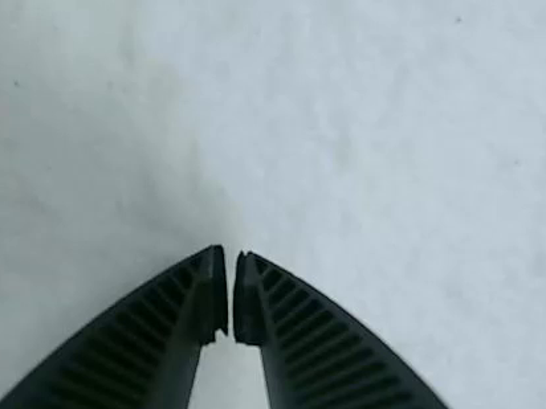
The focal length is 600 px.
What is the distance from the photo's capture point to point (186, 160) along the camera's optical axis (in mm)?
123

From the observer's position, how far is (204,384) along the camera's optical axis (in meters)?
0.13

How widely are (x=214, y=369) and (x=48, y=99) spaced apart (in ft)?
0.22

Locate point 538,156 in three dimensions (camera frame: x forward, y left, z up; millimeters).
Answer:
(133, -58, 11)

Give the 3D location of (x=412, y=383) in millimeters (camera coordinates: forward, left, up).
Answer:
(91, -21, -27)

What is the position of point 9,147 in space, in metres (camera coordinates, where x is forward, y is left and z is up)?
(0.117, 0.052, 0.011)

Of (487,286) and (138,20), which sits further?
(487,286)

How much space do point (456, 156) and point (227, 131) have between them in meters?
0.05

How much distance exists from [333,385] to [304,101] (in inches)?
2.30

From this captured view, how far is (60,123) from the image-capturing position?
0.386ft

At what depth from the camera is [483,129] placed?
13.0 centimetres

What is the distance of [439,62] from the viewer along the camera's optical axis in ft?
0.41

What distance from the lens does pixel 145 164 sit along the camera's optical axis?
12.1cm

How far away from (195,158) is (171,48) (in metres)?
0.02

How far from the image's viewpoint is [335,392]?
0.296 ft

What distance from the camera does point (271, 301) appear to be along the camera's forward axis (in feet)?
0.36

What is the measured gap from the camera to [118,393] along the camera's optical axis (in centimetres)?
8.9

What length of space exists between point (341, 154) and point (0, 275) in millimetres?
75

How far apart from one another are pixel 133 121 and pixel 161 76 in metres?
0.01
